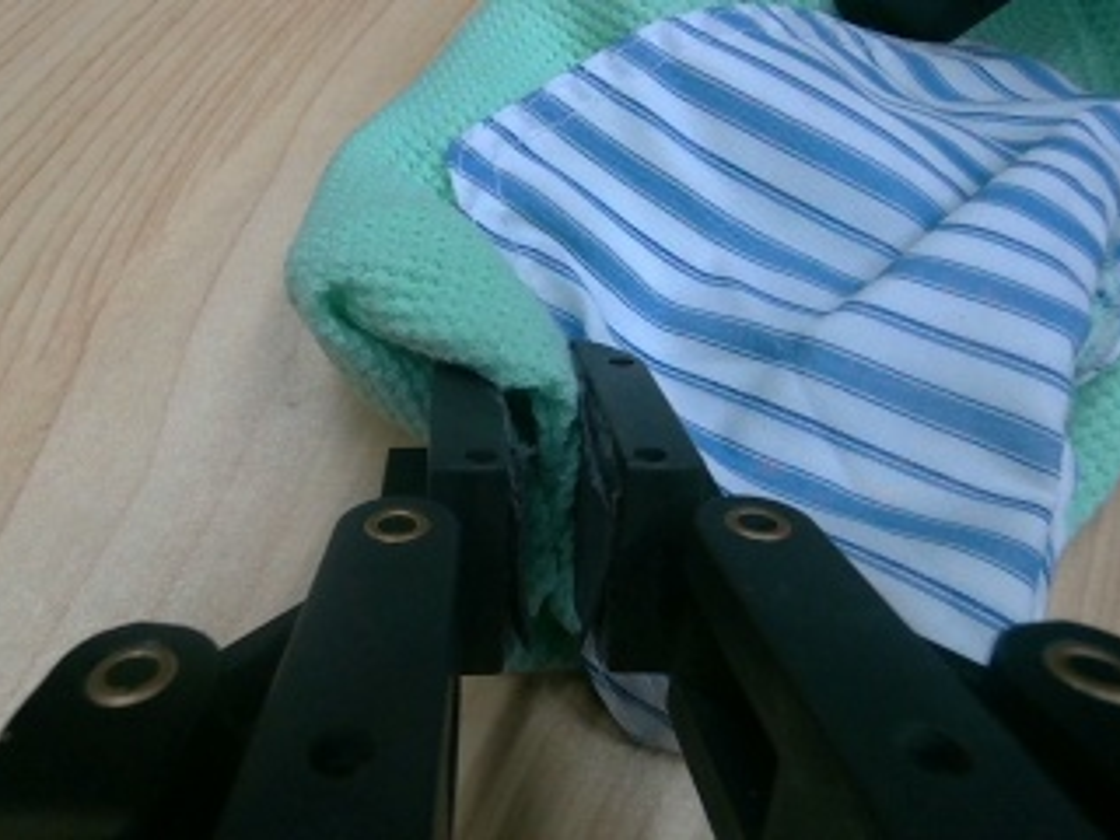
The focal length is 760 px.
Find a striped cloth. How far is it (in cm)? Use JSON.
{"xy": [806, 204], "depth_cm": 11.8}
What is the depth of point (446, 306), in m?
0.093
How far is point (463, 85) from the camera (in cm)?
11.8
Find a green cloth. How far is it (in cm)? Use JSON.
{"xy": [411, 295], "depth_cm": 9.3}
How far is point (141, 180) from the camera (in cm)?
13.5
